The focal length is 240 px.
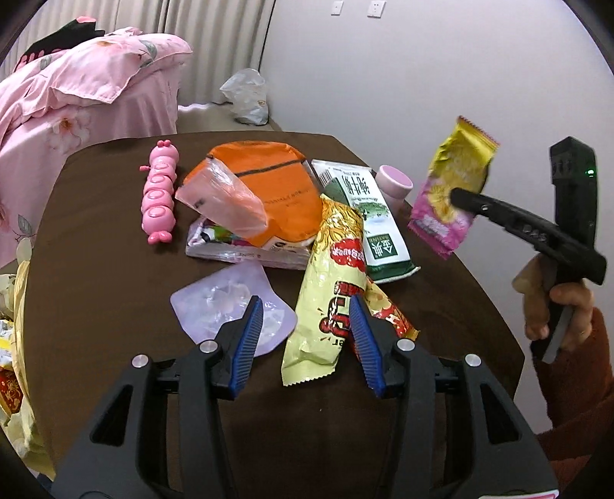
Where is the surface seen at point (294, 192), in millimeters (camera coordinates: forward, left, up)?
(213, 9, 48)

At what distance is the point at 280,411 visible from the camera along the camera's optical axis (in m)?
0.125

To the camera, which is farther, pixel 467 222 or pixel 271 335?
pixel 467 222

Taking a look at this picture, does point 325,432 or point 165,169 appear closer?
point 325,432

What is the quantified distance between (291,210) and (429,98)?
0.684 m

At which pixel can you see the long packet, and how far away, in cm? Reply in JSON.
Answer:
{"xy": [330, 284], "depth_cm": 16.1}

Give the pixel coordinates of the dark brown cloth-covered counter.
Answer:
[96, 250]

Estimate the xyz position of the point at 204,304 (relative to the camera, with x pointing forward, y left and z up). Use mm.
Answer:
(159, 73, -43)

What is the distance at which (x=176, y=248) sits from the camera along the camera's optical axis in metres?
0.184

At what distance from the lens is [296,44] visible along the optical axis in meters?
1.089

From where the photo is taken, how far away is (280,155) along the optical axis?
0.235 meters

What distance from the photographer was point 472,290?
277mm

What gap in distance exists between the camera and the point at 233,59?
149.8 cm

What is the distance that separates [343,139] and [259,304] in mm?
1018

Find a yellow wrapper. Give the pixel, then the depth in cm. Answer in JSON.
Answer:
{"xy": [464, 157], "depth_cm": 17.1}

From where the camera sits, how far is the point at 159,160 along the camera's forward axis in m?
0.218

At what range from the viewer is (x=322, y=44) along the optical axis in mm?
899

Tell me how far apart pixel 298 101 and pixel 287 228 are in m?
1.353

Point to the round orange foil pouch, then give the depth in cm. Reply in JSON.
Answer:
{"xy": [276, 192], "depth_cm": 19.7}

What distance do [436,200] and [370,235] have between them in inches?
3.00

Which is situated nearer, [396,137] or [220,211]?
[220,211]
